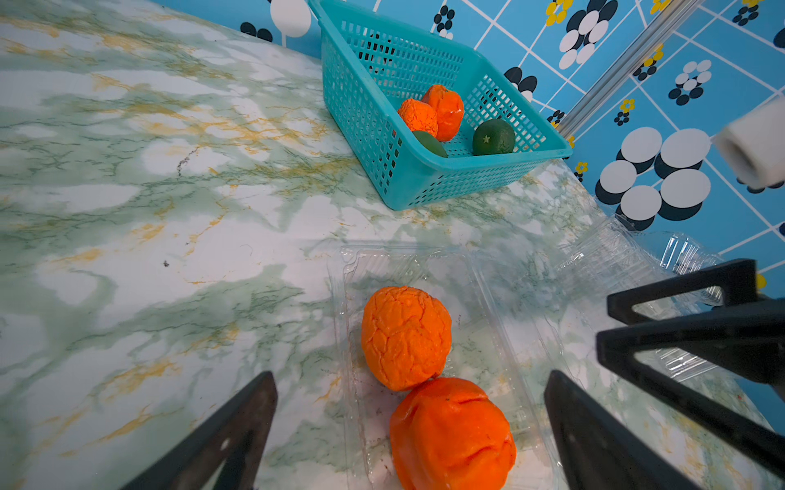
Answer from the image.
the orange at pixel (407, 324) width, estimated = 2.5 inches
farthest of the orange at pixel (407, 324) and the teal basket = the teal basket
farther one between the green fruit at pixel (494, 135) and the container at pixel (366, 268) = the green fruit
